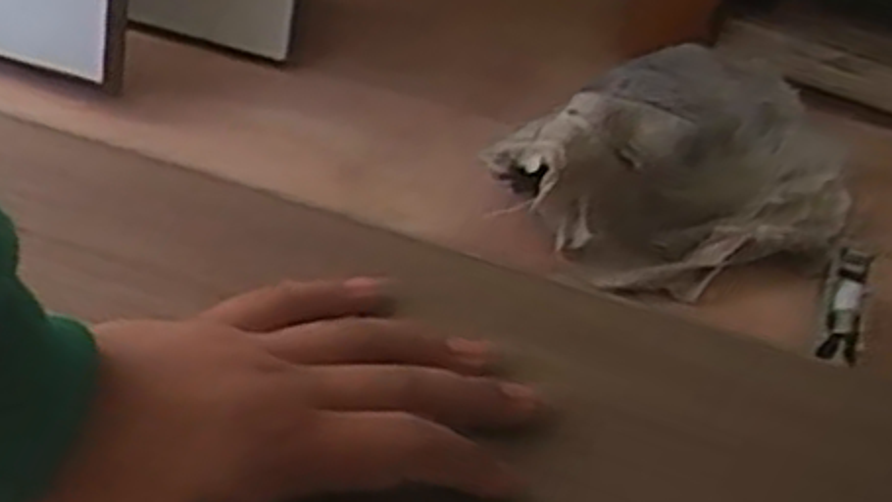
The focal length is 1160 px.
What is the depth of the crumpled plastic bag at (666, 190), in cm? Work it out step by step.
Edge pixels: (559, 254), (802, 103)
Actual size ≈ 12.4 cm
Apparent size = √((802 - 559)² + (254 - 103)²) = 286 px
Distance from the camera = focal length · actual size / apparent size = 1160 · 12.4 / 286 = 50.3 cm
